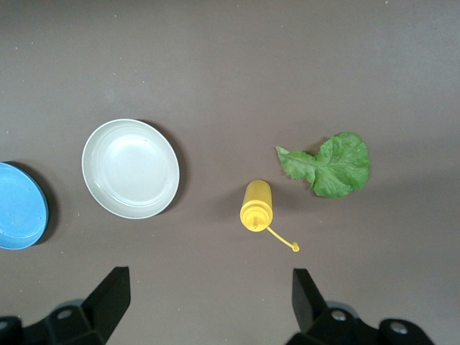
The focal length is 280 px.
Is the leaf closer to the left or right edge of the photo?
right
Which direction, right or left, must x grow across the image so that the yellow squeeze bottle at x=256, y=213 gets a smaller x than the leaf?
right
